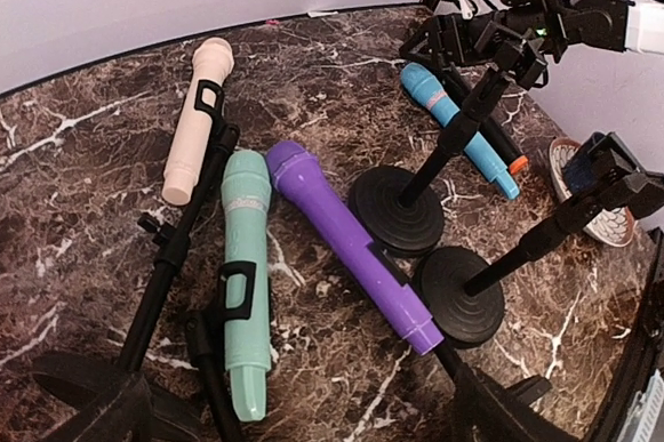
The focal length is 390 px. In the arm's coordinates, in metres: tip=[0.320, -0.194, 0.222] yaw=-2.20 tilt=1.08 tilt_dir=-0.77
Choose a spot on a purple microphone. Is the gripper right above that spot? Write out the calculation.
Purple microphone: pixel (298, 179)
Spot straight below the gripper: (234, 424)
Error right in the picture ≈ 0.043 m
Error up in the picture ≈ 0.207 m
Picture right, in the arm's axes = (cos(yaw), sin(yaw)) = (cos(-2.20), sin(-2.20)) = (-0.589, -0.808)
Picture up, in the arm's axes = (-sin(yaw), cos(yaw)) = (0.808, -0.589)
Move = error right * picture right + error up * picture up = 0.043 * (-0.589, -0.808) + 0.207 * (0.808, -0.589) = (0.142, -0.157) m
Target = tip + move = (0.320, -0.194) + (0.142, -0.157) = (0.462, -0.351) m
Length of the move = sqrt(0.142^2 + (-0.157)^2) = 0.212 m
Lined up (within 0.02 m)? 0.212 >= 0.02, so no
